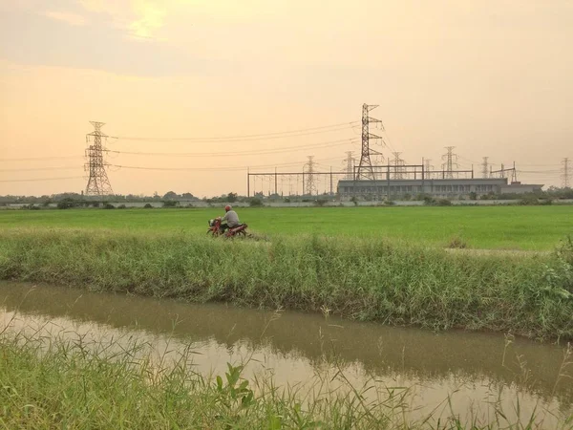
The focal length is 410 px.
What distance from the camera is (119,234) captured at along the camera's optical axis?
1419cm

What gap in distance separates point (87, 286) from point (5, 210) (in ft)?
161

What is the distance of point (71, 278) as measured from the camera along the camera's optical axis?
12398 millimetres

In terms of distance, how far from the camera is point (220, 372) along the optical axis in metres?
5.93

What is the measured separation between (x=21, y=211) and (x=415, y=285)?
51837 mm

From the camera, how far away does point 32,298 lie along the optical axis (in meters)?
10.9

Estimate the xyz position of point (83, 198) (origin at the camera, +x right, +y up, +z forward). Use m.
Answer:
(-31.62, 2.60, 63.28)

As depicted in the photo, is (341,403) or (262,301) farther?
(262,301)

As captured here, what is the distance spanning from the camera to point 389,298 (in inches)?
346

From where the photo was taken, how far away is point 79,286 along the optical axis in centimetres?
1207

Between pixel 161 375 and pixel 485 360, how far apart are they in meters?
5.24

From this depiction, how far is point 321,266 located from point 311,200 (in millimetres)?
57632

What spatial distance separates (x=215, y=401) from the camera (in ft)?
11.7

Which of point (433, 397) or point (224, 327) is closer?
point (433, 397)

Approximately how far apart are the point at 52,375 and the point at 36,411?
83 centimetres

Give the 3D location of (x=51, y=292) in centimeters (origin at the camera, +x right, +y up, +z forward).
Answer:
(-673, -223, 1161)

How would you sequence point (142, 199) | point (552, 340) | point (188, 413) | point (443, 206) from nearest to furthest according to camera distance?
1. point (188, 413)
2. point (552, 340)
3. point (443, 206)
4. point (142, 199)

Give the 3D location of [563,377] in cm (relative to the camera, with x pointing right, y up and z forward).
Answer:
(414, -243, 605)

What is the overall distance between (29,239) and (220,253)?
26.7 ft

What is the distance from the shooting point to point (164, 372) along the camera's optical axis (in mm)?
4375

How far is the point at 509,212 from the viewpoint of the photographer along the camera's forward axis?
38.2 m

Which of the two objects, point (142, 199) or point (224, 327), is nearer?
point (224, 327)

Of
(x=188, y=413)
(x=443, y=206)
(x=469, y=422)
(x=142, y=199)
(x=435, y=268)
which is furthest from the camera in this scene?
(x=142, y=199)
